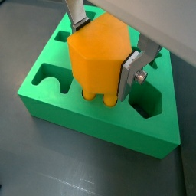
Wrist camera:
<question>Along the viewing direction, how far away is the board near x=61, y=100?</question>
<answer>0.172 metres</answer>
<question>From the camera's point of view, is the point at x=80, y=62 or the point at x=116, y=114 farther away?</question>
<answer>The point at x=116, y=114</answer>
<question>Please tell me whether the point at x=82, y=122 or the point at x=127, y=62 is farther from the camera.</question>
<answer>The point at x=82, y=122</answer>
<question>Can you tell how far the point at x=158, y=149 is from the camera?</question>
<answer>0.163 metres</answer>
